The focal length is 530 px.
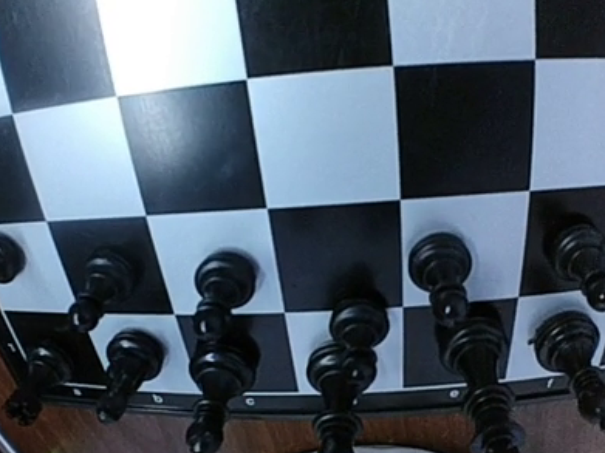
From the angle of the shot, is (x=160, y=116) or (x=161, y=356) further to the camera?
(x=161, y=356)

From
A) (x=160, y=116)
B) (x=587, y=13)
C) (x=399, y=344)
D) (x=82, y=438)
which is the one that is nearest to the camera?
(x=587, y=13)

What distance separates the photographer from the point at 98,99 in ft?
0.38

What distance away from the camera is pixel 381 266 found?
0.13 metres

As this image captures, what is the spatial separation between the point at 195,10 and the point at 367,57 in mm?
38

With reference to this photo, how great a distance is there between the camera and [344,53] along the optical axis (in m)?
0.10

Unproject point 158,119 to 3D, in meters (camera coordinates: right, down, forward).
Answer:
(-0.033, -0.024, 0.116)

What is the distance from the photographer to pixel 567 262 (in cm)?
11.7

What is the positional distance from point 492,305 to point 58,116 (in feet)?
0.40

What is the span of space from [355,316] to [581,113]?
0.240 ft

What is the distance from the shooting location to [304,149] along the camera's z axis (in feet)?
0.38

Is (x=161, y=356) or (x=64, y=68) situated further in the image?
(x=161, y=356)

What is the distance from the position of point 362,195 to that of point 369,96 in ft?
0.08

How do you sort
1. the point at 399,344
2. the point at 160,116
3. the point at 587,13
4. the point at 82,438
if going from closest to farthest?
the point at 587,13 → the point at 160,116 → the point at 399,344 → the point at 82,438

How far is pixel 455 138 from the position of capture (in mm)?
112

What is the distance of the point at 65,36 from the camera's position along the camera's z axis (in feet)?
0.35

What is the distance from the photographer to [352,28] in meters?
0.10

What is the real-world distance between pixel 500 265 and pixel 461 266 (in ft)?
0.05

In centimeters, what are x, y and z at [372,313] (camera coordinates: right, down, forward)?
(1.8, 2.2, 13.1)

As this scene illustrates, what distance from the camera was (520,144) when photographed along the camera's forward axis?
0.364ft

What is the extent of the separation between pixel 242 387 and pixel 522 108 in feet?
0.34

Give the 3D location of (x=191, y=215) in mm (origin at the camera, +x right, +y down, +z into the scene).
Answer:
(-27, -3, 127)
